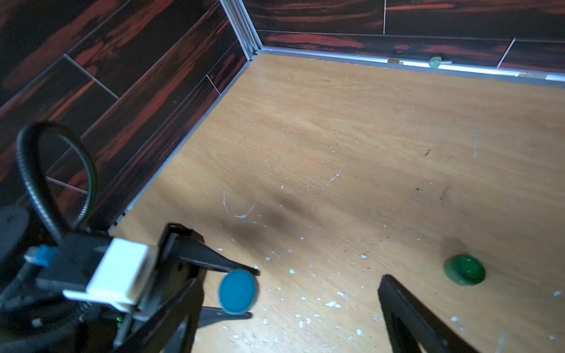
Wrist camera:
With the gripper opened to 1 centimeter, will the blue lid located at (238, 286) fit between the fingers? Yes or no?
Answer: no
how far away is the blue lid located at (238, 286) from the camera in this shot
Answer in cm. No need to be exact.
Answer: I'd estimate 17 centimeters.
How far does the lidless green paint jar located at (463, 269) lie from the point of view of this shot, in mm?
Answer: Around 241 millimeters.
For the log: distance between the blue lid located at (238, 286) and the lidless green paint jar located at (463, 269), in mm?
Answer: I'd say 269 millimeters.
